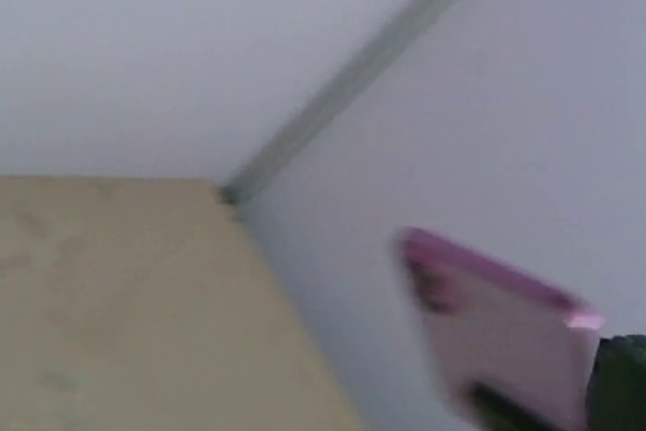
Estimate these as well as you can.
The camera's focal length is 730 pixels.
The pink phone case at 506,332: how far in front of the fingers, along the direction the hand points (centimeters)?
12.1 cm.

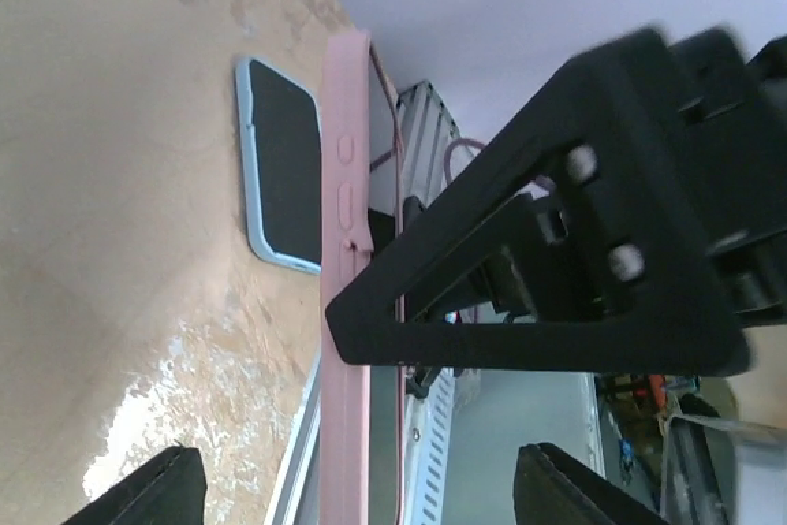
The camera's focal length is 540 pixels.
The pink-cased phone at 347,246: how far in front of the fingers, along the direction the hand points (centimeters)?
5.0 cm.

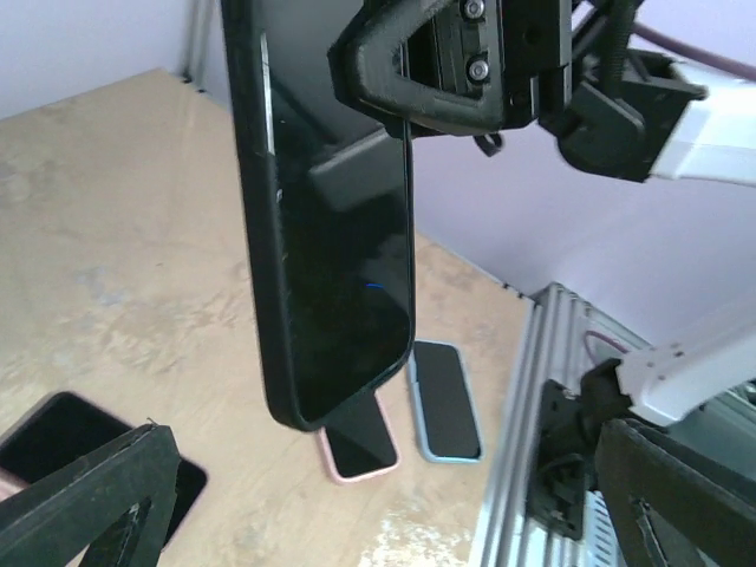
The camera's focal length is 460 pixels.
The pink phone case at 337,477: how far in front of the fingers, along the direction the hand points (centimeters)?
24.0 cm.

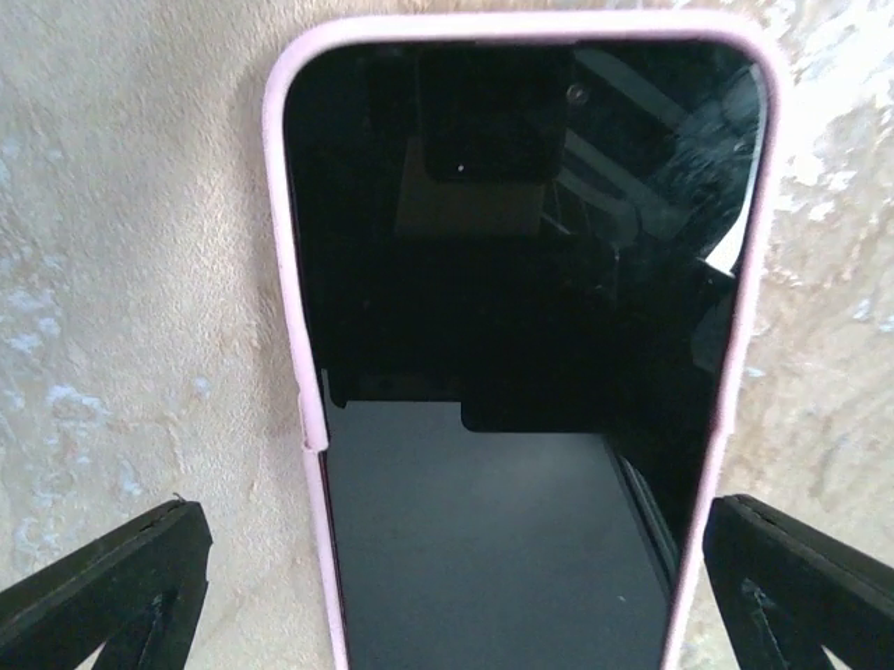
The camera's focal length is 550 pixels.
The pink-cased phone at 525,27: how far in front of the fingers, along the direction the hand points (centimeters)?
2.0 cm.

